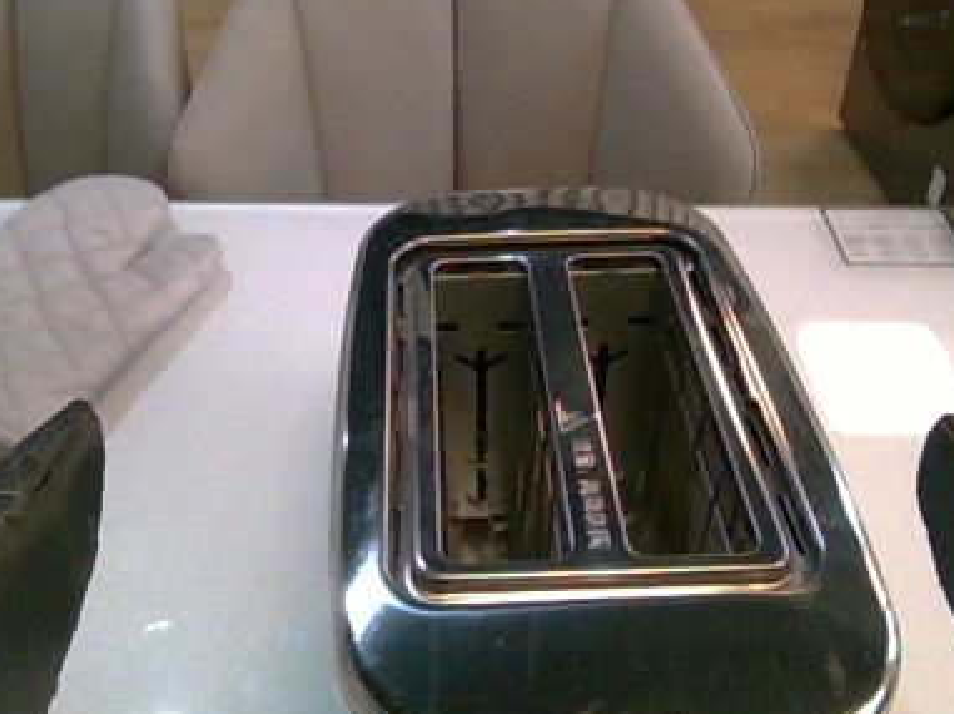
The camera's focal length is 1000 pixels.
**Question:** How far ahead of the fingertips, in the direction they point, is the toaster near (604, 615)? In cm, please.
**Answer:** approx. 9.4cm

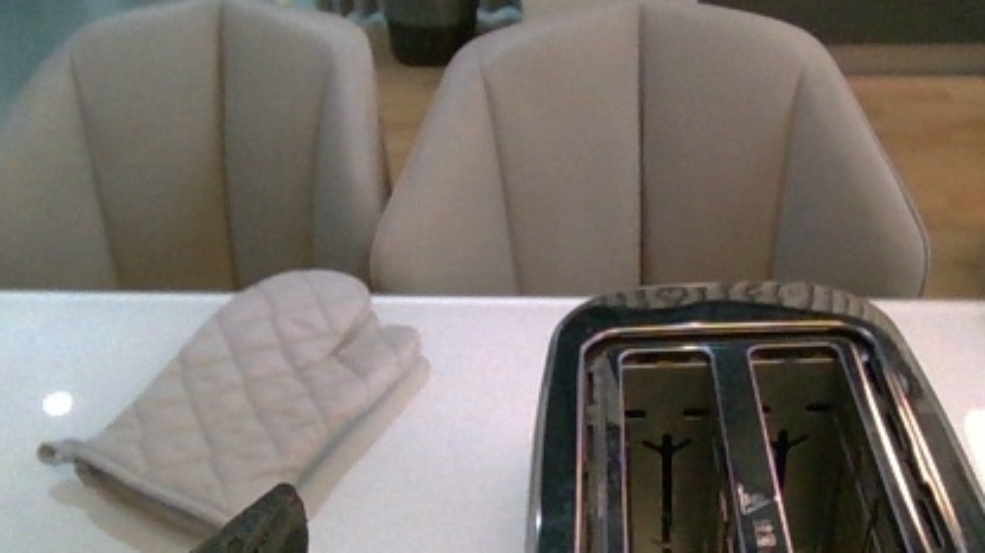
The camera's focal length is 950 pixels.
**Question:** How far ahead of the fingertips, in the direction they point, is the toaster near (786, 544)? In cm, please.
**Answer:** approx. 14.8cm

